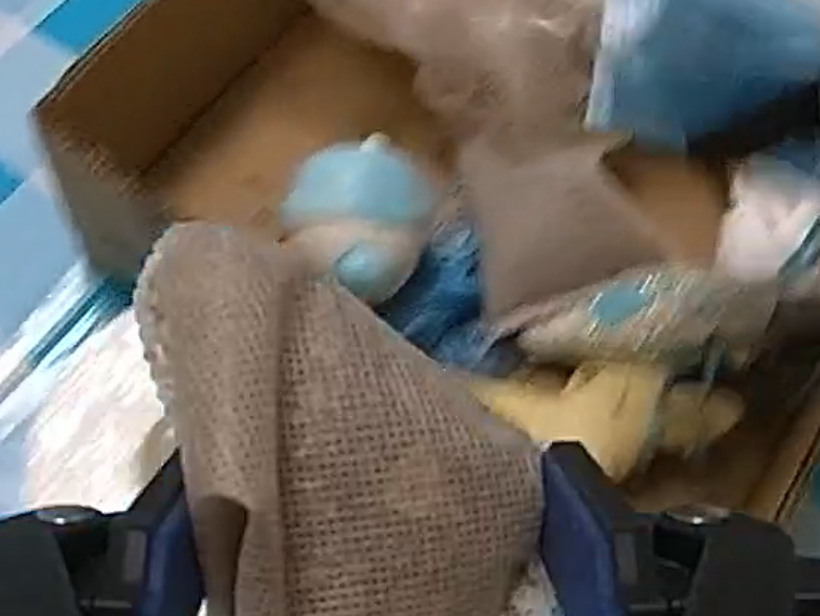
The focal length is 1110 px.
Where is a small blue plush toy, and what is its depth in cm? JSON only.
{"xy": [361, 206], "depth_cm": 32.5}
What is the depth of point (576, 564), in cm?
11.7
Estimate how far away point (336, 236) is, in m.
0.32
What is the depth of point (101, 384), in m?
0.25
